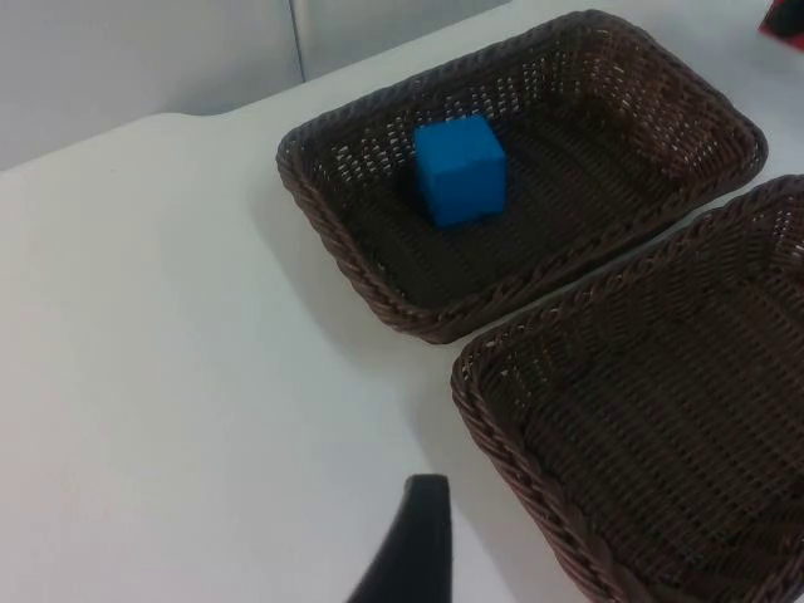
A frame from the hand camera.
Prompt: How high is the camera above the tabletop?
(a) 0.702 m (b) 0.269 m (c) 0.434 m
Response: c

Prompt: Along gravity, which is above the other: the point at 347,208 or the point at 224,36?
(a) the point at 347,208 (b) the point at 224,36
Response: b

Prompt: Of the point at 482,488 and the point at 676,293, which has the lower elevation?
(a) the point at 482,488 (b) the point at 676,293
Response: a

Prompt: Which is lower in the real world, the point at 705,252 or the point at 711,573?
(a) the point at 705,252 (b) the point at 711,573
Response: b

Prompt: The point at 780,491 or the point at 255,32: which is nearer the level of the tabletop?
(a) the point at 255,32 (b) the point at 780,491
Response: b

